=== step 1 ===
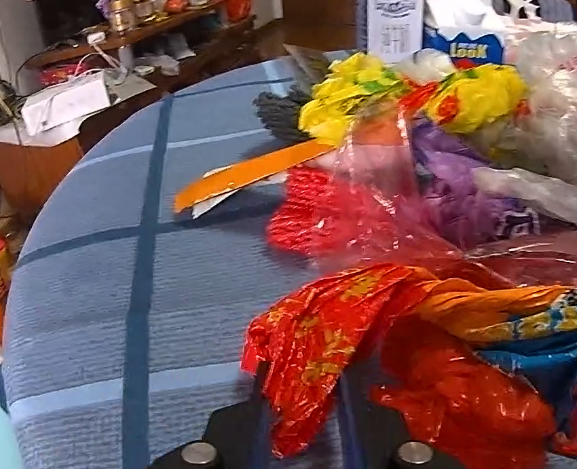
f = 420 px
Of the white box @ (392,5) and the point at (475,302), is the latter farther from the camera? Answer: No
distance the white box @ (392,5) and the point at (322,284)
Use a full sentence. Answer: The straight-line distance between the white box @ (392,5) and the point at (322,284) is 31.0 centimeters.
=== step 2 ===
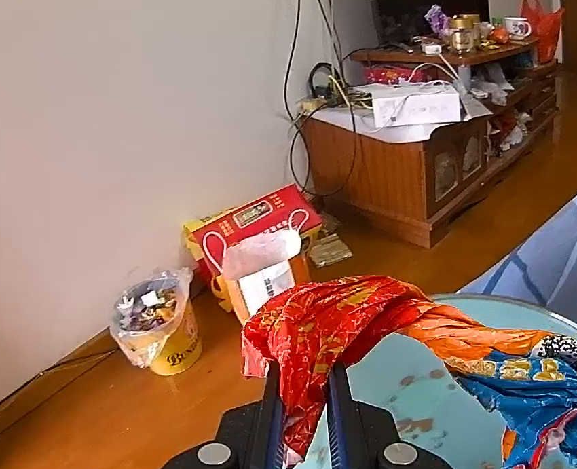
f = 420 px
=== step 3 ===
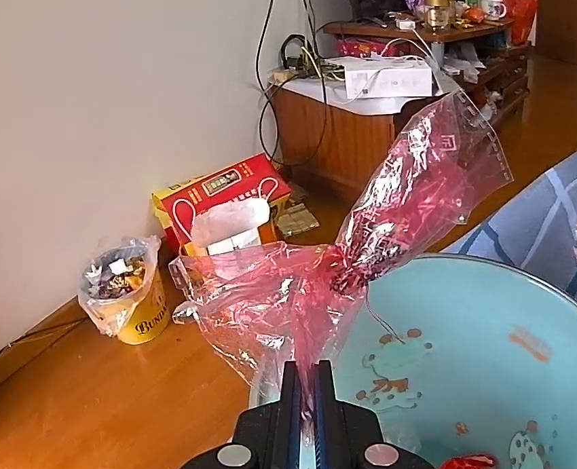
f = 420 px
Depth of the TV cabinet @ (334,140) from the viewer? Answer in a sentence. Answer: The distance between the camera and the TV cabinet @ (334,140) comes out to 131.0 centimeters.
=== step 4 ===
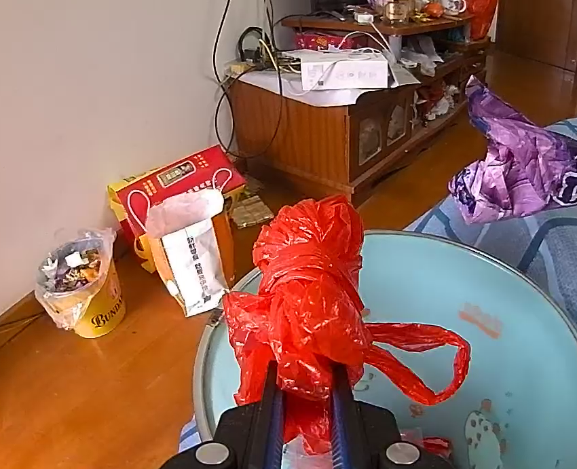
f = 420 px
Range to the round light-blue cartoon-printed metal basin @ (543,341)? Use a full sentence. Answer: The camera sees the round light-blue cartoon-printed metal basin @ (543,341) at a depth of 22.4 centimeters.
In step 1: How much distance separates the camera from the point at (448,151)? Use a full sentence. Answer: The point at (448,151) lies at roughly 14.6 centimeters from the camera.
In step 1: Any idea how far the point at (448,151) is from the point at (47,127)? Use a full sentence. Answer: The point at (448,151) and the point at (47,127) are 109.6 centimeters apart.
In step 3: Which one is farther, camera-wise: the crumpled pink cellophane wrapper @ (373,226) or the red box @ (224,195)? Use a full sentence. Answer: In terms of distance to the camera, between the crumpled pink cellophane wrapper @ (373,226) and the red box @ (224,195) the larger belongs to the red box.
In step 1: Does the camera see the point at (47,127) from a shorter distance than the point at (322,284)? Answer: No
